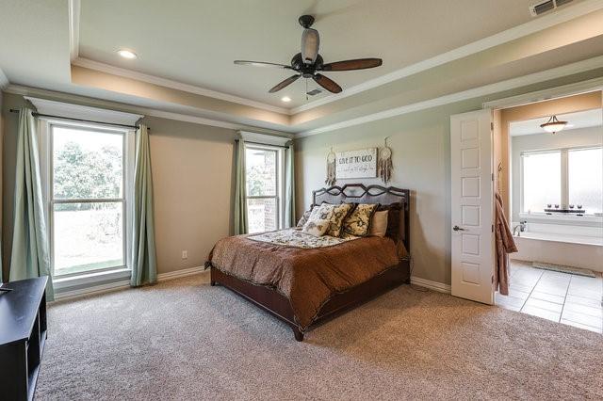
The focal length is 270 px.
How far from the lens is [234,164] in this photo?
4781 millimetres

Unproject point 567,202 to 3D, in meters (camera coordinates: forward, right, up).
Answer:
(5.99, 5.87, -0.05)

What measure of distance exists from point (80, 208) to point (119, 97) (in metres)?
1.53

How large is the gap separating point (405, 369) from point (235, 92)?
393cm

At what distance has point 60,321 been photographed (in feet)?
9.12

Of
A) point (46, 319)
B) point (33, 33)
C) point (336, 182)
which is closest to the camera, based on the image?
point (33, 33)

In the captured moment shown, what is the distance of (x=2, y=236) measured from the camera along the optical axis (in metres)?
3.03

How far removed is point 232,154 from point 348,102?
7.10 ft

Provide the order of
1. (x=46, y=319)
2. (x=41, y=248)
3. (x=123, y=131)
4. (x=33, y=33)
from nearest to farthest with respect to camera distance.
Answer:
(x=33, y=33) → (x=46, y=319) → (x=41, y=248) → (x=123, y=131)

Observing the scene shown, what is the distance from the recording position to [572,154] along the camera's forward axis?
5.93m

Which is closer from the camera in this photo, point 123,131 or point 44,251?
point 44,251

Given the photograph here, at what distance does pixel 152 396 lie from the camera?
177 cm

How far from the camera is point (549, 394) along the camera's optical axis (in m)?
1.77

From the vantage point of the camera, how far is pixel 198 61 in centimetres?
308

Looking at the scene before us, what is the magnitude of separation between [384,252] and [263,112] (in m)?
2.98

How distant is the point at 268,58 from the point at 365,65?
124cm

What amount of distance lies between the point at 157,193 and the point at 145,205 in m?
0.31

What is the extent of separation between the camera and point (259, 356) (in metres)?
2.22

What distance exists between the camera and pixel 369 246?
335 centimetres

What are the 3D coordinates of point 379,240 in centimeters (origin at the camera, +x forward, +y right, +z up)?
(355, 102, -52)

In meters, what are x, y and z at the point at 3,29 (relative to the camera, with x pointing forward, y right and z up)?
(2.00, -2.19, 1.26)

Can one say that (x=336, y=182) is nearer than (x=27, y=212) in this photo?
No
